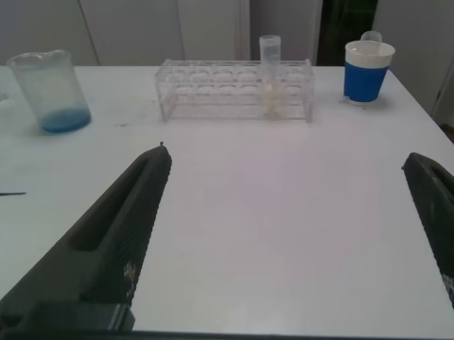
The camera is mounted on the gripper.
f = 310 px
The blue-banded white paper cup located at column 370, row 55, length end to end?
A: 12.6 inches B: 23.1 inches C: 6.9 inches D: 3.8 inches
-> D
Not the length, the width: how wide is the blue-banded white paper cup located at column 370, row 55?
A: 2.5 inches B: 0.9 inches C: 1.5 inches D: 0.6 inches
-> A
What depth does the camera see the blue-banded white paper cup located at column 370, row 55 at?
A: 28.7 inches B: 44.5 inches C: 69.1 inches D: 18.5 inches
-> D
